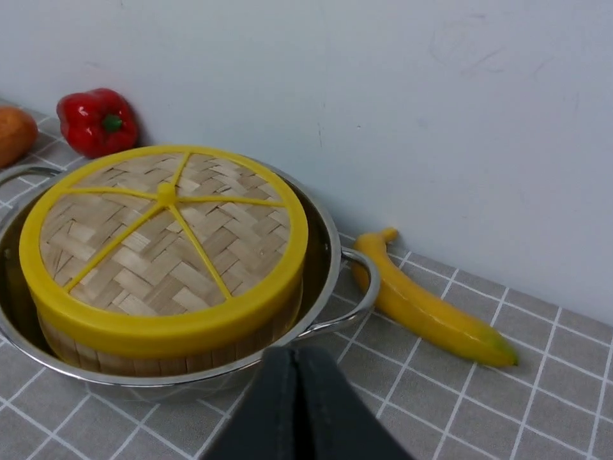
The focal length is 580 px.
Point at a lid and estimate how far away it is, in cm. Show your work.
Location: (163, 238)
Opposite edges: (22, 266), (307, 236)
Size in the image = sqrt((307 - 22)^2 + (266 - 236)^2) = 287 px
Physical size: about 21.1 cm
Distance = focal length * physical size / size in the image = 580 * 21.1 / 287 = 42.6 cm
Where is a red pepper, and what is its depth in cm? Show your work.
Location: (95, 114)
Opposite edges: (61, 132), (132, 113)
Size in the image = sqrt((132 - 61)^2 + (132 - 113)^2) = 73 px
Physical size: about 8.1 cm
Distance = focal length * physical size / size in the image = 580 * 8.1 / 73 = 64.4 cm
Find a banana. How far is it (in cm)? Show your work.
Location: (444, 326)
Opposite edges: (357, 239), (482, 363)
Size in the image = sqrt((482 - 357)^2 + (363 - 239)^2) = 176 px
Physical size: about 15.6 cm
Distance = focal length * physical size / size in the image = 580 * 15.6 / 176 = 51.4 cm
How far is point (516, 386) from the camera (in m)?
0.460
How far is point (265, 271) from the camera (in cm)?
42.5
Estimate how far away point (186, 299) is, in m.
0.400
